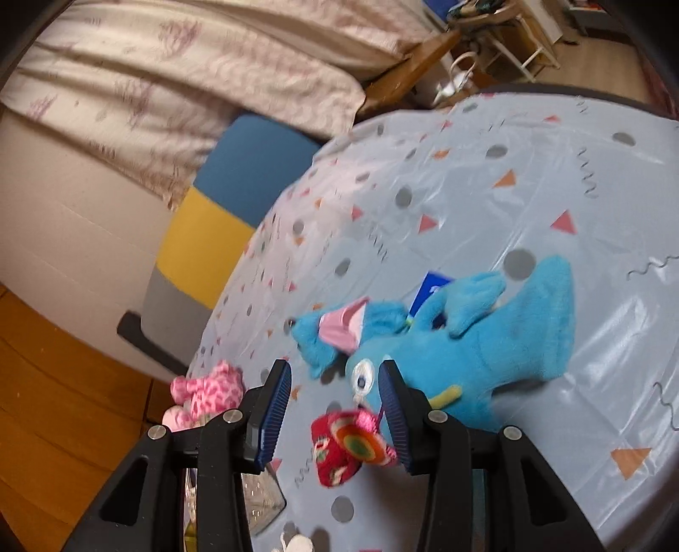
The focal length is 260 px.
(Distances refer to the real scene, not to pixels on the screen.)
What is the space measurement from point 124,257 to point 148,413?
0.890 metres

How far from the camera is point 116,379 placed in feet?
3.717

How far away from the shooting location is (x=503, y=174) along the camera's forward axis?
22.4 cm

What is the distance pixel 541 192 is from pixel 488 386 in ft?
0.656

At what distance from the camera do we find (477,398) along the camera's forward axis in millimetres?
128

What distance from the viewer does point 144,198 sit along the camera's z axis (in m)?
0.929

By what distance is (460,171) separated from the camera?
27.7cm

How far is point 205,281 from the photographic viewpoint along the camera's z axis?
3.082 ft

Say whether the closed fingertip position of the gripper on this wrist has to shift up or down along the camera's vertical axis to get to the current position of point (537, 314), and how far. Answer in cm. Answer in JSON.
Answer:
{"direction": "up", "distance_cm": 2.8}

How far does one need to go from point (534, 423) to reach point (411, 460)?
129 millimetres

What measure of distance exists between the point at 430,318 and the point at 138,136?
1.240 meters

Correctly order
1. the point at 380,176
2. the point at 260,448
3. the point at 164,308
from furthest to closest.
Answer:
the point at 164,308 > the point at 380,176 > the point at 260,448

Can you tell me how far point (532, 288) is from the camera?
0.102 metres

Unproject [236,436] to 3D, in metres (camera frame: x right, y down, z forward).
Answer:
(-0.030, 0.043, 0.068)

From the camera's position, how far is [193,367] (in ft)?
2.949

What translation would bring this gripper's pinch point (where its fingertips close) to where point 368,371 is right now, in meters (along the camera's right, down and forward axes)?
(0.026, 0.020, 0.062)

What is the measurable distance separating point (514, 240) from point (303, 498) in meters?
0.360

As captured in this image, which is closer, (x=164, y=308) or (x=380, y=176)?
(x=380, y=176)

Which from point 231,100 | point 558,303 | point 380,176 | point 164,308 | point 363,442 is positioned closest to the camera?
point 558,303

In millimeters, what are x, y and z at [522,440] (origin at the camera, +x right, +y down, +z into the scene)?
(64, 49, 61)

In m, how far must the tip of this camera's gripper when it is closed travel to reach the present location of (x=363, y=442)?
0.076

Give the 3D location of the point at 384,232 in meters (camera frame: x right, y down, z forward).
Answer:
(0.070, -0.087, 0.345)

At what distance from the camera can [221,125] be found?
81.8cm

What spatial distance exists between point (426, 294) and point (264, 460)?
19.2cm

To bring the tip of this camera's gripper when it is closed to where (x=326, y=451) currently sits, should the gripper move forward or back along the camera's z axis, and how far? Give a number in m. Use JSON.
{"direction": "forward", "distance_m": 0.082}

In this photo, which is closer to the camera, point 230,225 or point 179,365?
point 230,225

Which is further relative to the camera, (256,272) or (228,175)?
(228,175)
